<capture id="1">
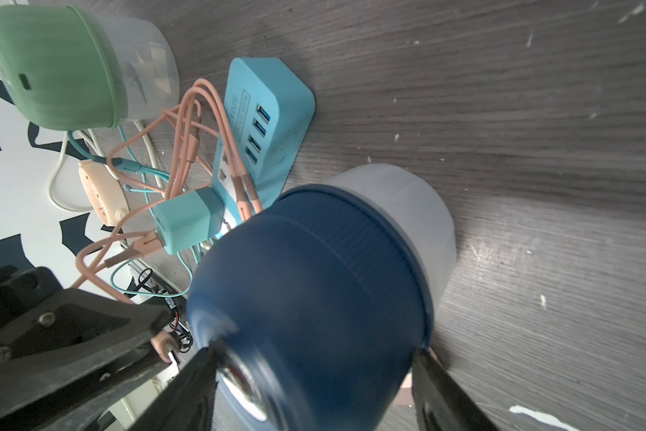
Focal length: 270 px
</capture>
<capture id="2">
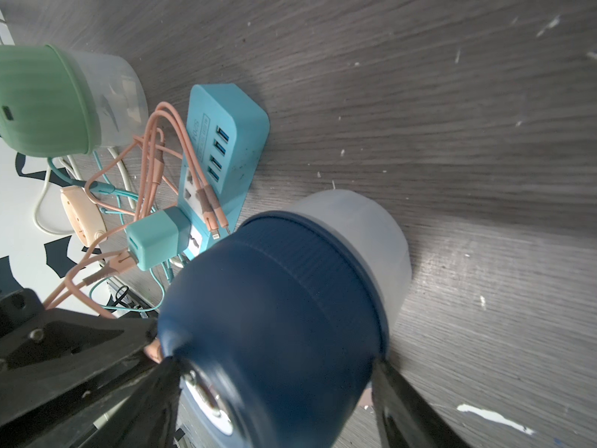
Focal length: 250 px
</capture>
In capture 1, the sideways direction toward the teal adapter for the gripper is left.
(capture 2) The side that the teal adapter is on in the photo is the left.
